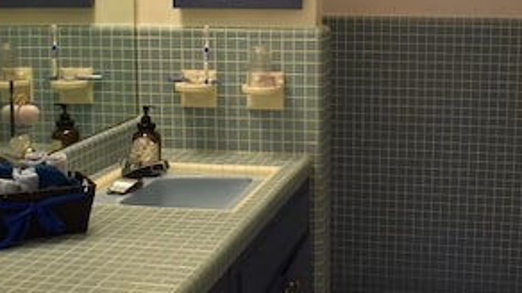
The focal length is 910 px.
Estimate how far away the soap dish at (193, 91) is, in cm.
294.9
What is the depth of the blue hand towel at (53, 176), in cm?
206.2
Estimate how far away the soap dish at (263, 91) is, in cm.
291.0
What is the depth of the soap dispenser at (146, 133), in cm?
273.2
